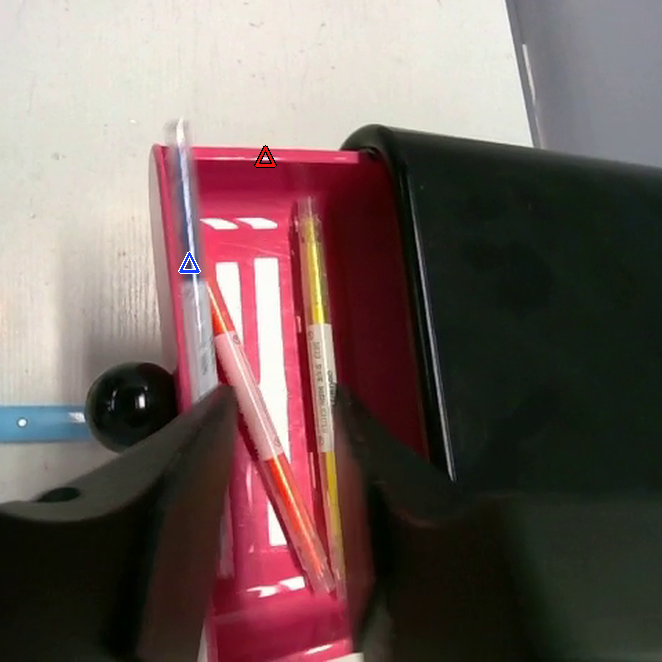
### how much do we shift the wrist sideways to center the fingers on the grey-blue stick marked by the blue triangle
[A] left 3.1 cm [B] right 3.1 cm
[A]

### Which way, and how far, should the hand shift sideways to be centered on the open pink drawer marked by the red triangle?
left 0.9 cm

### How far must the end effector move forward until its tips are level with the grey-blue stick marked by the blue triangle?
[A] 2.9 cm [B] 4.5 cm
[B]

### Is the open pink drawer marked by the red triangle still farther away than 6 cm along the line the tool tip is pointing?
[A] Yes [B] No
[A]

